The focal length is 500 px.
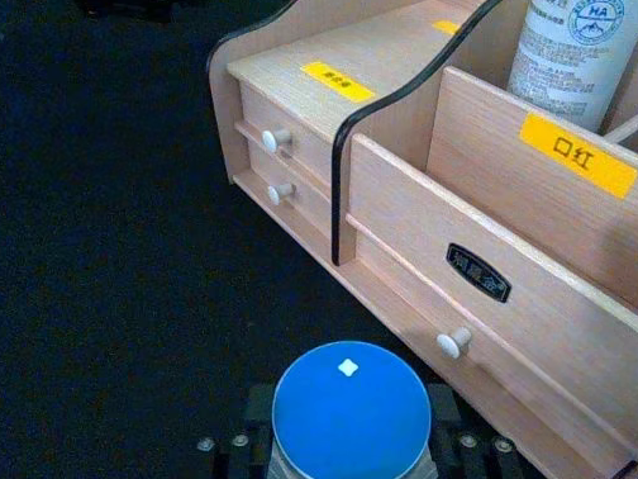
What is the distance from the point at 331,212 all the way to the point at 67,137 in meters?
0.237

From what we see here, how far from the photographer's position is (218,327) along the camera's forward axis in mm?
257

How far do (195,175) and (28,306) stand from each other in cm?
13.4

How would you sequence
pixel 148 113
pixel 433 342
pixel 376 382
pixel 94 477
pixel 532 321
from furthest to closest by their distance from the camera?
1. pixel 148 113
2. pixel 433 342
3. pixel 94 477
4. pixel 532 321
5. pixel 376 382

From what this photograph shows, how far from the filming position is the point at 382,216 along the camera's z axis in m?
0.229

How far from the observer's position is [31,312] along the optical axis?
10.49 inches

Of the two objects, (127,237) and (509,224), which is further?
(127,237)

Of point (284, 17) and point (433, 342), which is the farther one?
point (284, 17)

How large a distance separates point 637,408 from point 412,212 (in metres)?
0.106

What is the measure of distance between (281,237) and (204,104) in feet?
0.575

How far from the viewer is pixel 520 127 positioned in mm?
214

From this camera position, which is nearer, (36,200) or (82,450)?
(82,450)

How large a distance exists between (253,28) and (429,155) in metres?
0.125

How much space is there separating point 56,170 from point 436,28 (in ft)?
0.912

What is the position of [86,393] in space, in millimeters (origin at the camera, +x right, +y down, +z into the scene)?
(-109, 72, 233)

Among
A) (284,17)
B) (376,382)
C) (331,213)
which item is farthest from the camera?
(284,17)

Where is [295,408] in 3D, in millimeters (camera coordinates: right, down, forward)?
(-7, 50, 148)

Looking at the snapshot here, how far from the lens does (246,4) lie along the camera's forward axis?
0.583 meters

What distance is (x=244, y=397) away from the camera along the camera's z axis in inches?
9.02

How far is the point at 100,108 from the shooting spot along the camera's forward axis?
414 mm

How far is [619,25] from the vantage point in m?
0.185

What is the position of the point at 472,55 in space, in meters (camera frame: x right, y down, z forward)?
(0.076, -0.091, 0.244)

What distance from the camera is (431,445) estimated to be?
0.143m
